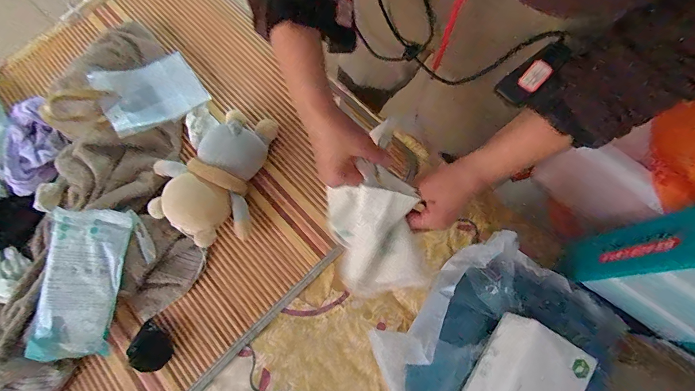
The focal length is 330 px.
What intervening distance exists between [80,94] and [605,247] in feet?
3.095

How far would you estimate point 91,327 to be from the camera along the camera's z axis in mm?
562

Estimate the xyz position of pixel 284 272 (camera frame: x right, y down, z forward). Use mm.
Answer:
(-120, 147, 628)

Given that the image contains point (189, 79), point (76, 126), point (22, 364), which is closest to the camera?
point (22, 364)

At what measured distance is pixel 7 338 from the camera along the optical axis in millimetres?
535

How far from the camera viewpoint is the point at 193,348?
0.592m

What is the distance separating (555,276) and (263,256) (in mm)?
509

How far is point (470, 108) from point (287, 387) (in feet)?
1.871

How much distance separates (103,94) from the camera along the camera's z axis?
672 mm

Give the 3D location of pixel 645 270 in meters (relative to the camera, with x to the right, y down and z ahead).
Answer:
(0.355, 0.089, 0.393)

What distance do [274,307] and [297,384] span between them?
0.135m

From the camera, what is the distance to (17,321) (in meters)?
0.546

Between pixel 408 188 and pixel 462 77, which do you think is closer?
pixel 408 188

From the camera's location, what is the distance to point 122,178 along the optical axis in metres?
0.655

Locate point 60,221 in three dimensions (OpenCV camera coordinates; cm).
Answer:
(-49.5, 4.5, 56.9)

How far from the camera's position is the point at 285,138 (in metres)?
0.705

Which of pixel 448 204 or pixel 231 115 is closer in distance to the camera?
pixel 448 204

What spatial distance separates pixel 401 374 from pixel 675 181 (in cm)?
45.7

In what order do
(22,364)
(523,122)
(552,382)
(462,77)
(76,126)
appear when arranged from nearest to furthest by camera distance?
(523,122) < (552,382) < (462,77) < (22,364) < (76,126)

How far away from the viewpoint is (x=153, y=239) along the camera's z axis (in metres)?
0.627

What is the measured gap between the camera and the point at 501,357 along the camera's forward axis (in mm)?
443

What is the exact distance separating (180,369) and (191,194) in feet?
1.011

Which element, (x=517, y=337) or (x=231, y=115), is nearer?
(x=517, y=337)
